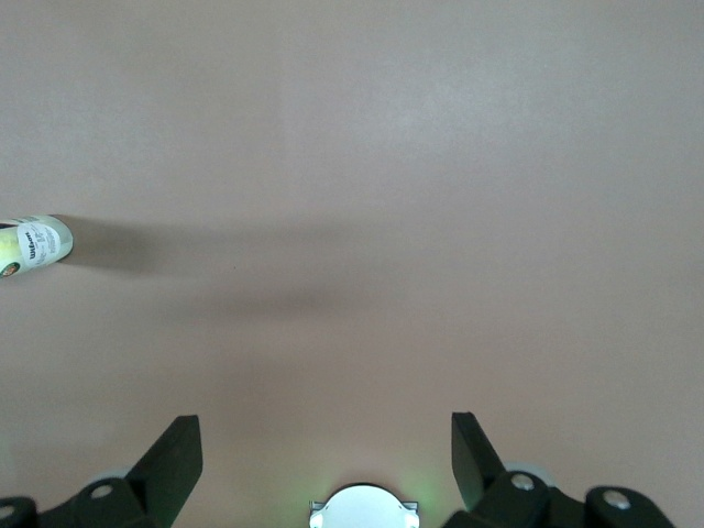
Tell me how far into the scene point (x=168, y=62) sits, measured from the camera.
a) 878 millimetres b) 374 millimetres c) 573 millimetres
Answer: c)
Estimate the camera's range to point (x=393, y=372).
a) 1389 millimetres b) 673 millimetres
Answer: b)
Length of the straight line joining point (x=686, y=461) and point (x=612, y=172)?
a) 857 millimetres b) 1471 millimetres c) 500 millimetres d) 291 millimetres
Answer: c)
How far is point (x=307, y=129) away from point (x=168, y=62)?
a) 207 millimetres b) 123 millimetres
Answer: a)
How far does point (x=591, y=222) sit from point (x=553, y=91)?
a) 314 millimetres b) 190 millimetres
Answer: b)
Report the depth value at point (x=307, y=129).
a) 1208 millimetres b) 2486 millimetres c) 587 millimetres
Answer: c)
